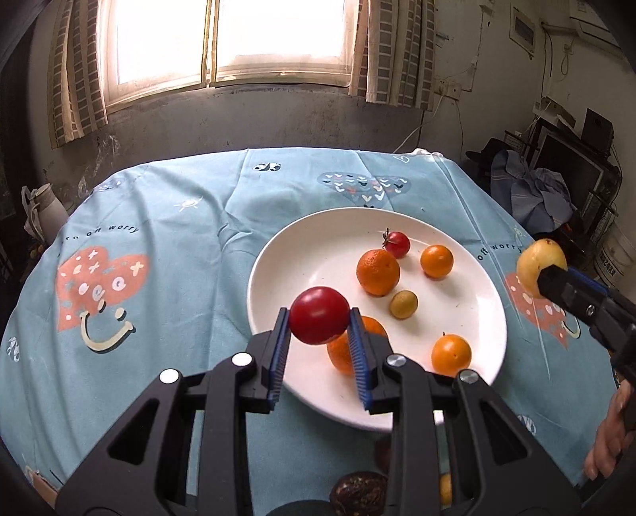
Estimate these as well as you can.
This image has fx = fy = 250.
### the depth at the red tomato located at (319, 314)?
Approximately 4 in

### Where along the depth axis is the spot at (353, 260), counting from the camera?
Approximately 11 in

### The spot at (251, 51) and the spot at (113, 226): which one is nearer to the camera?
The spot at (113, 226)

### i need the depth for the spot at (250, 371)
Approximately 3 in

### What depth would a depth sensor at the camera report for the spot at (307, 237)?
Approximately 11 in

